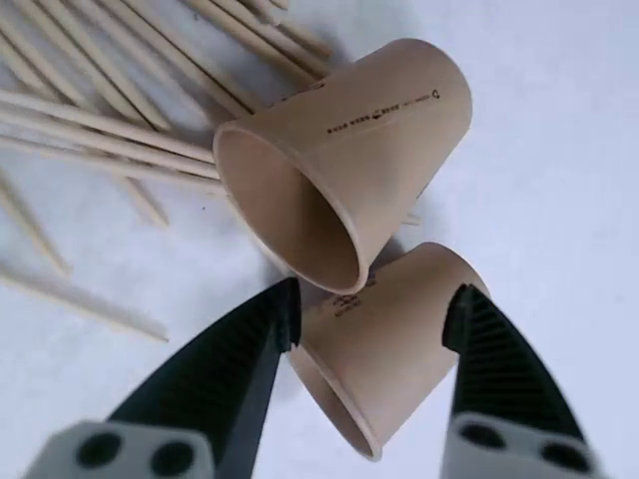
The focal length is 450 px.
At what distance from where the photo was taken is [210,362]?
0.099 meters

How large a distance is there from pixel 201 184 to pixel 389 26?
114 millimetres

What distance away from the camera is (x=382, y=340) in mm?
176

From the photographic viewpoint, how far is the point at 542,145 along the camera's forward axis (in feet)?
0.862

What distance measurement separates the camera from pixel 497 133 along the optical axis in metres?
0.249

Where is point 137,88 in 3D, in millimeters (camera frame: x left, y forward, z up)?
(75, 178, 60)

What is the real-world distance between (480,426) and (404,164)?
9.1 cm

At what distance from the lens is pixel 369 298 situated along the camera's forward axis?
18.9 centimetres

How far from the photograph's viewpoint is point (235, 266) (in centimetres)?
21.2

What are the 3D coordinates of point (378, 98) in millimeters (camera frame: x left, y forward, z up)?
(-17, 148, 46)

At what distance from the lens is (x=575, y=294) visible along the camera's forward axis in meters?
0.304

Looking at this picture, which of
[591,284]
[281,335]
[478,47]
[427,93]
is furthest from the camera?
[591,284]

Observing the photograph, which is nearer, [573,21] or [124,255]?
[124,255]

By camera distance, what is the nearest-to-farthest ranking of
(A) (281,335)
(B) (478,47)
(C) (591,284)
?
(A) (281,335), (B) (478,47), (C) (591,284)

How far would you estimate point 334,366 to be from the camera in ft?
0.544

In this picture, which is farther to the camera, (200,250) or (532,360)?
(200,250)

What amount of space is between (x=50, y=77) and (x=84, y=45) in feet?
0.056

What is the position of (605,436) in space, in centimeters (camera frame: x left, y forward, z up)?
(-22.0, 35.7, -15.6)

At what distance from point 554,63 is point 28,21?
9.91 inches

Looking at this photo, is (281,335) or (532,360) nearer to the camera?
(532,360)

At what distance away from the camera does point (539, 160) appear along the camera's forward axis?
0.868 feet

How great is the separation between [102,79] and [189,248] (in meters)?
0.075

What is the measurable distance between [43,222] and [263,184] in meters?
0.087
